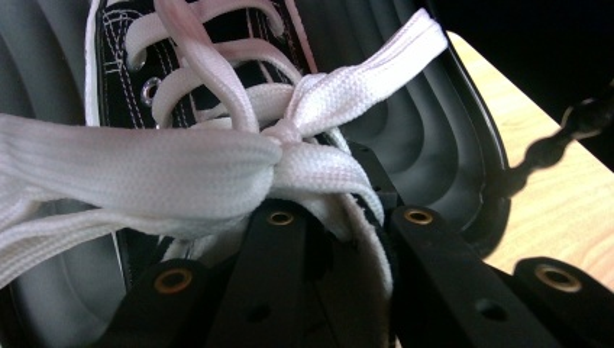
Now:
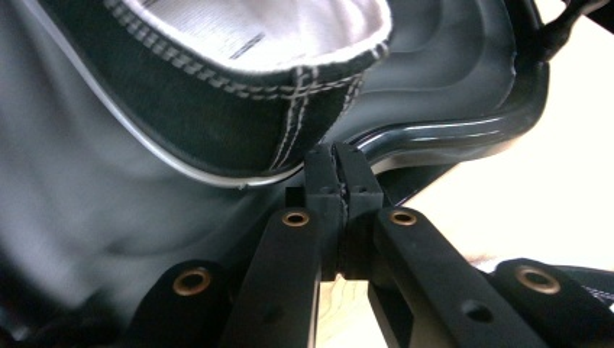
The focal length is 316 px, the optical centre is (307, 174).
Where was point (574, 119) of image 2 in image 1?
[557, 228]
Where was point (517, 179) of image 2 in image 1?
hidden
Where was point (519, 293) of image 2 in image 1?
on the gripper
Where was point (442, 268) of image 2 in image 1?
on the gripper
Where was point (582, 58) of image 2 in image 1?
[571, 170]
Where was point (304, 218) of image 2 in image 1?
on the gripper
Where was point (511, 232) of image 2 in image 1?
hidden
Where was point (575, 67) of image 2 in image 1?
[564, 177]
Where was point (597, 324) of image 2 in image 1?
on the gripper
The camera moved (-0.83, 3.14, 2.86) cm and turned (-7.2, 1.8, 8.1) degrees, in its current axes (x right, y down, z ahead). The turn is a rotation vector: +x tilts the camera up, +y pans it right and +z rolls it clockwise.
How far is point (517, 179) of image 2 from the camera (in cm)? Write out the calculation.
Match in image 1: hidden, so can't triangulate
Estimated depth ≈ 26.4 cm
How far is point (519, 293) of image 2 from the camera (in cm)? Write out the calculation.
Match in image 1: it moves with the camera, so can't triangulate
Estimated depth ≈ 5.7 cm
